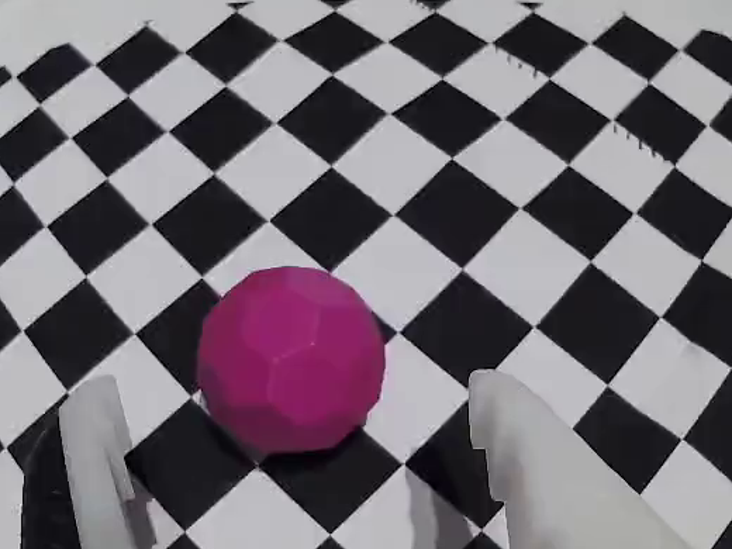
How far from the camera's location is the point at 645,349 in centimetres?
15.4

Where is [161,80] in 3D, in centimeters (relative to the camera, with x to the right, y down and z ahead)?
(-5.6, -5.2, 19.8)

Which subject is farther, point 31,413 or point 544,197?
point 544,197

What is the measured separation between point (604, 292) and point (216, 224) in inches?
3.47

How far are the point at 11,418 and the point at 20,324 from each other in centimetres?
2.3

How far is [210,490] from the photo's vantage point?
0.143 meters

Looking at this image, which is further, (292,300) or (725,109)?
(725,109)

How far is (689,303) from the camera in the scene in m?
0.159

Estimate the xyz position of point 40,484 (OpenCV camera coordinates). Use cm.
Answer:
(-4.4, 2.8, 9.0)

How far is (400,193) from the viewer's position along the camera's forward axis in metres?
0.176

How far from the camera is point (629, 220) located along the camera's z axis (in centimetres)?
17.1

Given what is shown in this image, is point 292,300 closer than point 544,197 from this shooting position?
Yes

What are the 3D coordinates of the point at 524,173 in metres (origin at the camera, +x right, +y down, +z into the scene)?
(0.037, -0.024, 0.178)

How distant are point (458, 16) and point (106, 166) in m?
0.105

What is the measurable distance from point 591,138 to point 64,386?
0.138 meters

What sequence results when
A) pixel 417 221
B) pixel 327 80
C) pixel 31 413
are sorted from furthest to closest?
1. pixel 327 80
2. pixel 417 221
3. pixel 31 413

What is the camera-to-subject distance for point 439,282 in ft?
0.541

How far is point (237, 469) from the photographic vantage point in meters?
0.145

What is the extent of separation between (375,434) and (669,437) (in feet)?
0.197

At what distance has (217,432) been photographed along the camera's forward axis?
15.0 centimetres

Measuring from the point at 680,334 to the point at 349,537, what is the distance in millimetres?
82

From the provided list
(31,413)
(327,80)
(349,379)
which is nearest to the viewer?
(349,379)

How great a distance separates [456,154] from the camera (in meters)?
0.181
